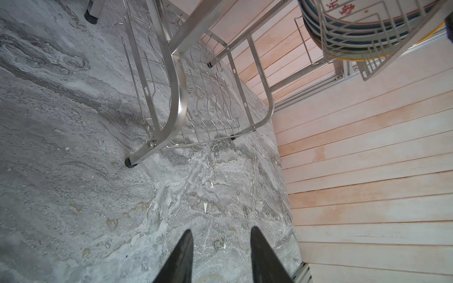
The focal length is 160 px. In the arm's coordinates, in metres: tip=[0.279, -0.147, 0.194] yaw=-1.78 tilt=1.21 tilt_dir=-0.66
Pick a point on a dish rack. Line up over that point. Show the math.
Dish rack: pixel (194, 106)
Going straight down, the gripper lands at: (112, 240)
Offset right in the image ≈ 0.093 m
Offset up in the image ≈ 0.267 m
Image right, in the arm's axes = (cos(yaw), sin(yaw)) = (cos(-1.78), sin(-1.78)) = (-0.208, -0.978)
Image up, in the arm's axes = (-sin(yaw), cos(yaw)) = (0.978, -0.208)
Move = offset right × image right + offset up × image up = 0.093 × (-0.208, -0.978) + 0.267 × (0.978, -0.208) = (0.242, -0.146) m
New position = tip + move = (0.279, -0.147) + (0.242, -0.146) = (0.521, -0.293) m
Distance to move = √(0.242² + (-0.146)²) = 0.283 m
Already lined up (within 0.02 m)? 0.283 ≥ 0.02, so no
